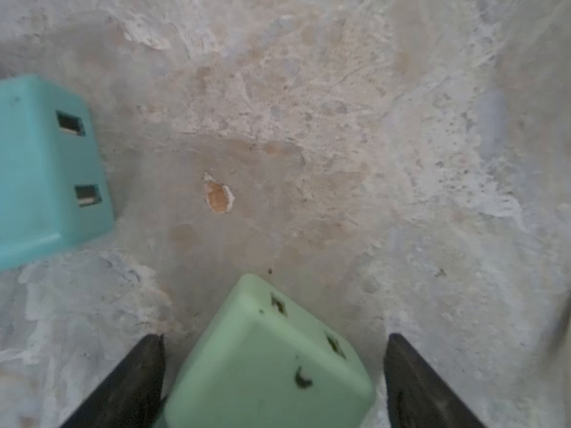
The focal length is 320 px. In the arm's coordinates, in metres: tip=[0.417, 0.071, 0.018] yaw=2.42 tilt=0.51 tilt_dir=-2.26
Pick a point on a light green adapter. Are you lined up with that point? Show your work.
Light green adapter: pixel (271, 375)
Where the gripper would land: (262, 354)
Offset right in the image ~ 0.002 m
Offset up in the image ~ 0.007 m (measured in the arm's xy plane; from this camera angle, the point appears below the landing spot)
Image right, in the arm's axes = (cos(yaw), sin(yaw)) = (cos(2.42), sin(2.42)) = (-0.751, 0.661)
Image up, in the arm's axes = (-sin(yaw), cos(yaw)) = (-0.661, -0.751)
Move = offset right * image right + offset up * image up = 0.002 * (-0.751, 0.661) + 0.007 * (-0.661, -0.751) = (-0.006, -0.004) m
New position = tip + move = (0.417, 0.071) + (-0.006, -0.004) = (0.411, 0.067) m
Distance to move = sqrt((-0.006)**2 + (-0.004)**2) = 0.007 m
Lined up (within 0.02 m)? 0.007 < 0.02, so yes
